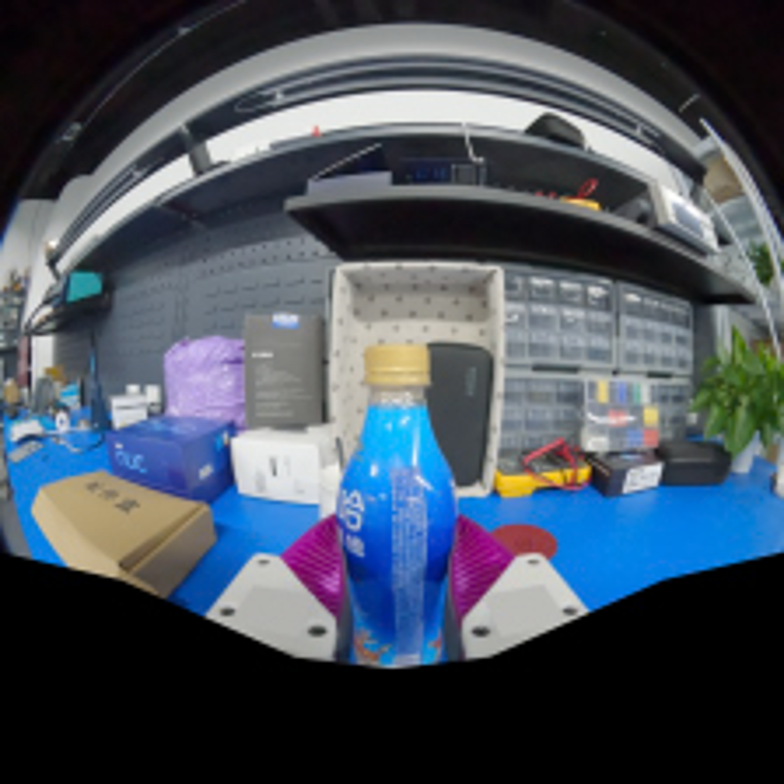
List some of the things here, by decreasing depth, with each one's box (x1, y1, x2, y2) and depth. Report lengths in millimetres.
white box: [329, 262, 504, 497], 511 mm
gray box: [245, 312, 326, 430], 497 mm
purple plastic bag: [164, 336, 245, 430], 496 mm
clear plastic drawer cabinet: [504, 270, 616, 368], 495 mm
black case: [427, 343, 494, 486], 430 mm
white box: [231, 427, 332, 504], 416 mm
blue box: [105, 416, 234, 504], 318 mm
red round coaster: [490, 525, 556, 560], 310 mm

